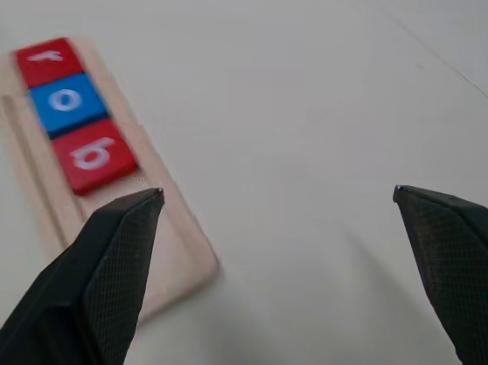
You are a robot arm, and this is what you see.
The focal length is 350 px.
Query: If this photo were printed as a transparency, would the red block at pixel (x=94, y=154) appear on the right or left when viewed face-up?
Result: Left.
Query: Would you be wrong to say the red block at pixel (x=94, y=154) is in neither the centre nor the right of the picture?
Result: No.
